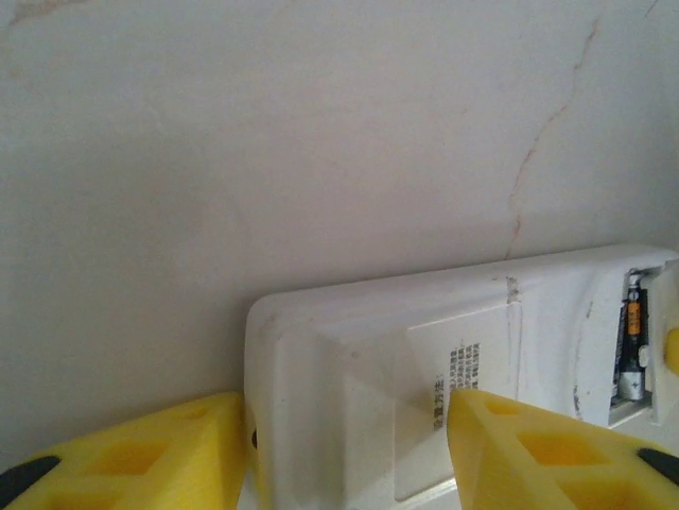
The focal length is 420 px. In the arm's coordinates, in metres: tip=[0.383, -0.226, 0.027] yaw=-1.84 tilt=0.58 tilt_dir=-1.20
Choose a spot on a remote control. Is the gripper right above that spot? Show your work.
Remote control: at (424, 361)
Spot straight below the gripper: (347, 409)
Error right in the image ≈ 0.011 m
Error up in the image ≈ 0.013 m
Image right, in the arm's axes = (cos(yaw), sin(yaw)) = (cos(-1.84), sin(-1.84)) = (-0.266, -0.964)
Image up, in the arm's axes = (-sin(yaw), cos(yaw)) = (0.964, -0.266)
Move = error right × image right + error up × image up = 0.011 × (-0.266, -0.964) + 0.013 × (0.964, -0.266) = (0.010, -0.014) m
New position = tip + move = (0.383, -0.226) + (0.010, -0.014) = (0.393, -0.240) m
Distance to move = √(0.010² + (-0.014)²) = 0.017 m
Lined up (within 0.02 m)? 0.017 < 0.02, so yes
